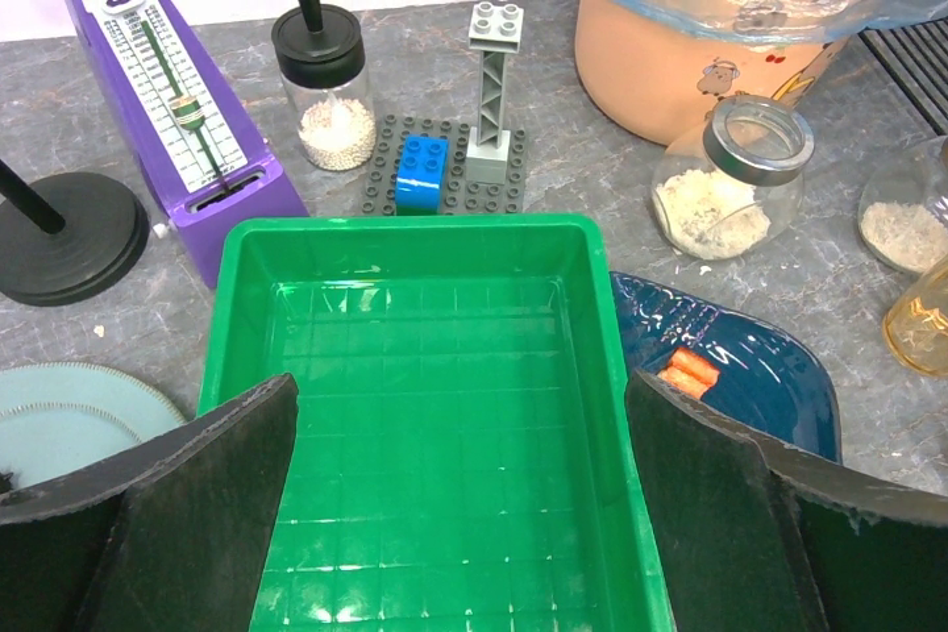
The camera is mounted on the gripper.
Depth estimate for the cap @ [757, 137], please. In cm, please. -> 37.1
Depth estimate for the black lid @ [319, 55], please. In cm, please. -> 38.3
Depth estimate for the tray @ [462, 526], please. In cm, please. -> 34.7
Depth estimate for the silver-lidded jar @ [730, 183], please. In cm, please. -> 37.5
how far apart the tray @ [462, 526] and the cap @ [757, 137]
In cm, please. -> 31.4
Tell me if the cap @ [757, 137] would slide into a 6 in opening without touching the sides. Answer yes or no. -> Yes
